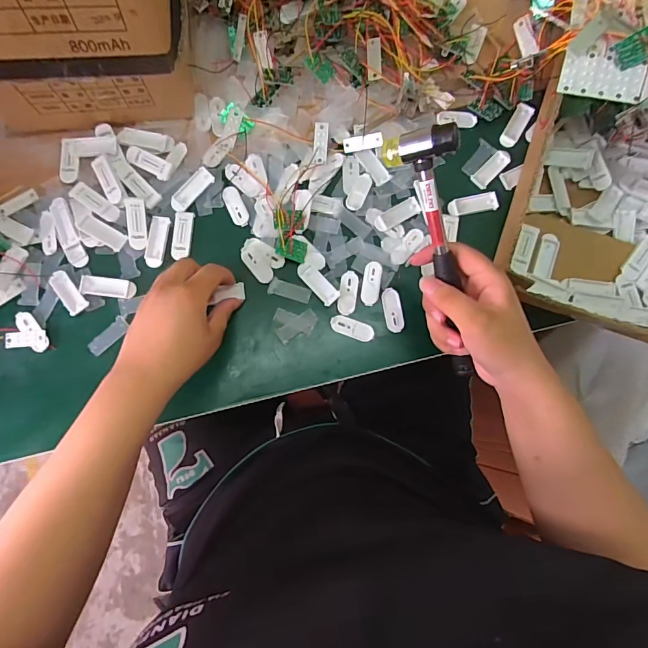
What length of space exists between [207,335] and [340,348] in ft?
0.481

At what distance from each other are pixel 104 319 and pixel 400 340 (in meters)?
0.333

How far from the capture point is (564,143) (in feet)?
1.626

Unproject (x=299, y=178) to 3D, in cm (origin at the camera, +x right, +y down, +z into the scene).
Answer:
(-2.9, -17.0, 49.5)

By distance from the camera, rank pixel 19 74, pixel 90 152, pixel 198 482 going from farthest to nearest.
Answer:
pixel 198 482 → pixel 90 152 → pixel 19 74

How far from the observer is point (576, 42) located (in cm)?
40.8

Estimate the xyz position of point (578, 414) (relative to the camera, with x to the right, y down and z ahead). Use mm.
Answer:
(223, 79, 369)

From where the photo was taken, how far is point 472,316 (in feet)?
1.153

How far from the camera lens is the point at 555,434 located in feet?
1.234

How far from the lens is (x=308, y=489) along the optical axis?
42.5 cm

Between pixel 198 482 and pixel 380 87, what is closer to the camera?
pixel 380 87

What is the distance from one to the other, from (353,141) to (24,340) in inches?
17.07

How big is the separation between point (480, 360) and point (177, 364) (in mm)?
274

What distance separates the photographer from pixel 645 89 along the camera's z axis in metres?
0.394

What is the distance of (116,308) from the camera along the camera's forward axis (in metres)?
0.476

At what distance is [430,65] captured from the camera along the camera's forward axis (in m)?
0.507

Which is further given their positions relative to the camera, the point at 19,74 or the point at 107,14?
the point at 19,74

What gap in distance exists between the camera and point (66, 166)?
0.482m

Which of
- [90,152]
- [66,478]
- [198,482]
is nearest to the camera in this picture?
[66,478]

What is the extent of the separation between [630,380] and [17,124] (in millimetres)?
925

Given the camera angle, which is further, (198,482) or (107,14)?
(198,482)

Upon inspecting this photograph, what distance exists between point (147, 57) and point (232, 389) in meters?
0.334

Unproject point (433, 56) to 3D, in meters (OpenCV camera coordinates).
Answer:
(0.132, -0.322, 0.507)
